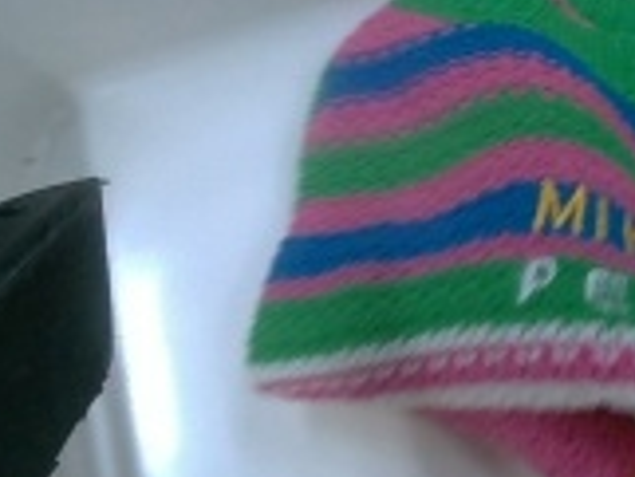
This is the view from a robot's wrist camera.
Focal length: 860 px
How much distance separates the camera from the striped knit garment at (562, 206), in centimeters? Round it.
I'd say 19cm.
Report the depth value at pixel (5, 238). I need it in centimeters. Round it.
About 8cm from the camera.
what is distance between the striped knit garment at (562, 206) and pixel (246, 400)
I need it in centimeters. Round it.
About 9cm apart.
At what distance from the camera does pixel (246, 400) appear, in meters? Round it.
0.22m, roughly.
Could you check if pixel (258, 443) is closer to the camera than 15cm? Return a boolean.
false
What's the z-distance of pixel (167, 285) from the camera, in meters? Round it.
I'd estimate 0.23m.
